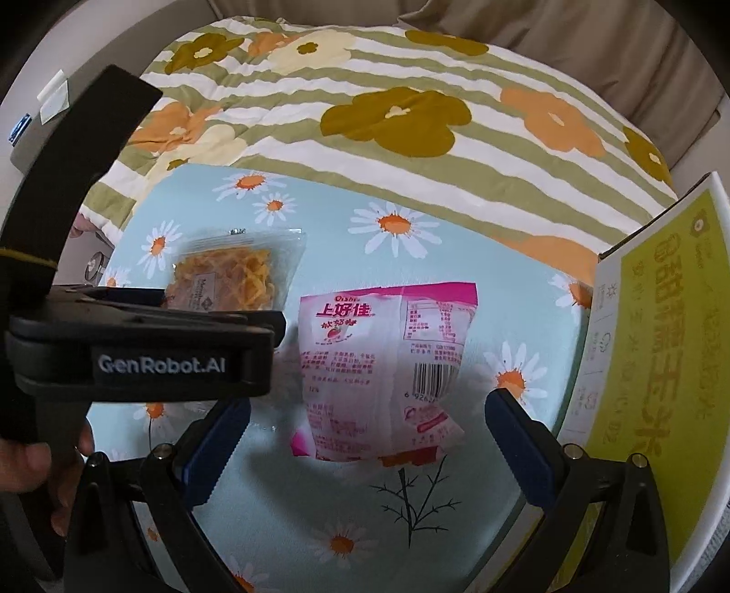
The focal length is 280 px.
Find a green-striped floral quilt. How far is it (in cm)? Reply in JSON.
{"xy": [387, 109], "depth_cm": 45.3}
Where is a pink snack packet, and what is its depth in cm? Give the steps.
Location: (383, 365)
Edges: (302, 381), (458, 371)
Size in the image = √((458 − 302)² + (381 − 371)²) = 156 px
True size ≈ 6.8 cm
Distance = focal length × true size ÷ size in the image = 280 × 6.8 ÷ 156 = 12.2 cm
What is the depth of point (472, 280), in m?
0.164
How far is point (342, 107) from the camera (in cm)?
45.8
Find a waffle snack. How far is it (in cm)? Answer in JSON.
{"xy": [237, 278], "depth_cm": 14.7}
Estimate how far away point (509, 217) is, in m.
0.376
